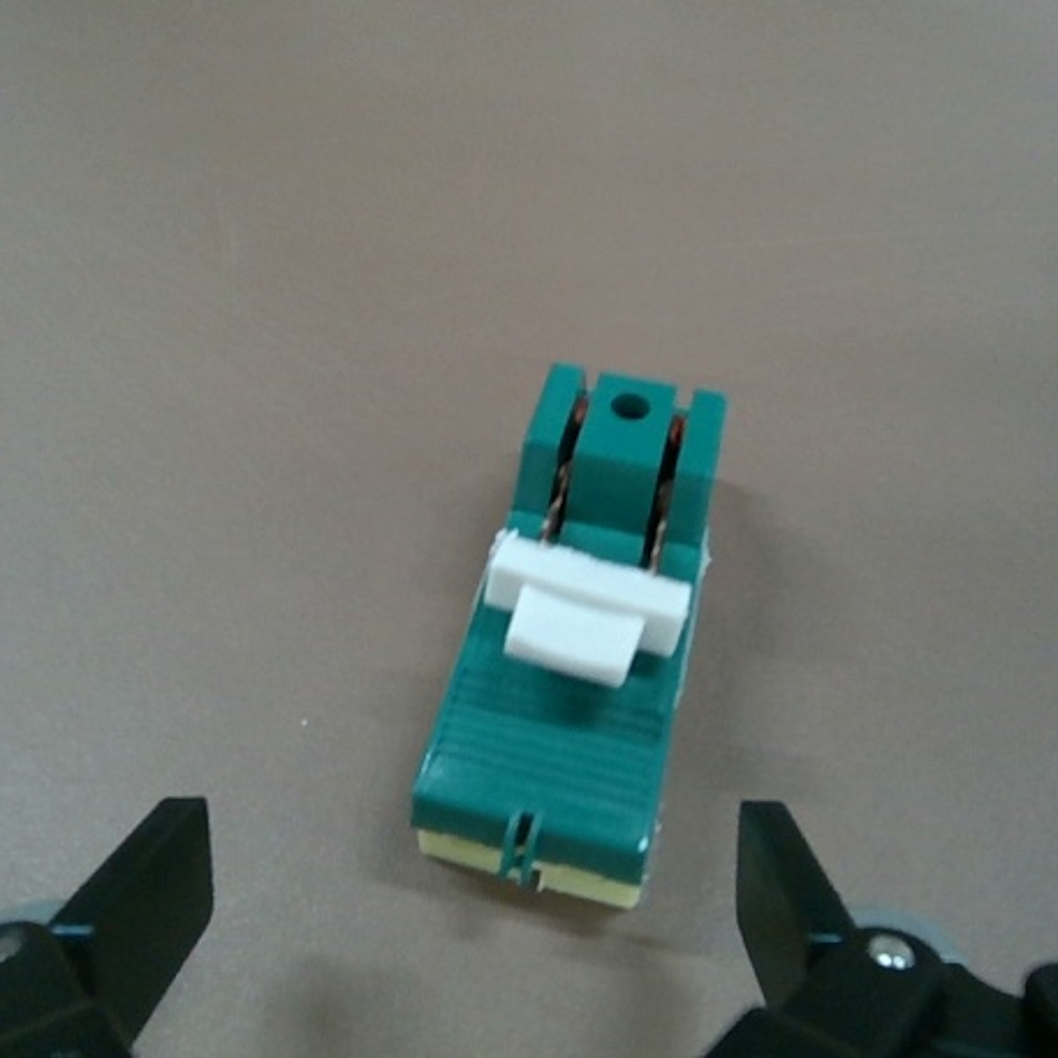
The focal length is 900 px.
Quick question, how long is the white lever, in inches? Answer: 1.5 inches
So how far away from us is the white lever in this picture, in inches? Answer: 6.5 inches
